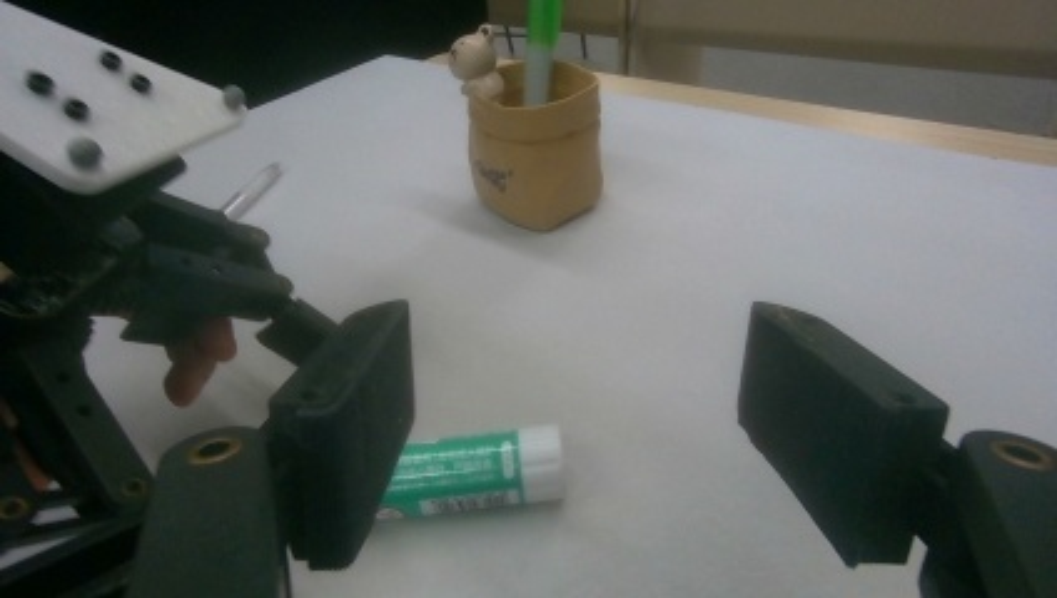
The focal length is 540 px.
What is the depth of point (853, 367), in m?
0.075
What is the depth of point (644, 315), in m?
0.265
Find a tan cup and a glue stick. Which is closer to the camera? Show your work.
Tan cup: pixel (534, 143), depth ~ 28.7 cm
Glue stick: pixel (464, 474), depth ~ 18.0 cm
Comparison: 18.0 < 28.7
Closer: glue stick
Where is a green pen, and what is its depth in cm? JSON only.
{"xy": [537, 66], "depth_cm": 30.4}
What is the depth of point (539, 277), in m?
0.294
